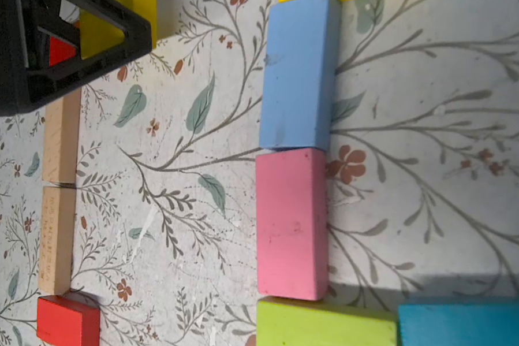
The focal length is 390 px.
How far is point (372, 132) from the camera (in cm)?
16.4
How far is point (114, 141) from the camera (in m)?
0.27
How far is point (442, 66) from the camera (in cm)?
14.8
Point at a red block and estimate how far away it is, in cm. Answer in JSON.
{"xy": [66, 317], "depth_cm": 27.7}
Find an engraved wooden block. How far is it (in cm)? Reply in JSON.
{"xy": [59, 197], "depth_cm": 28.7}
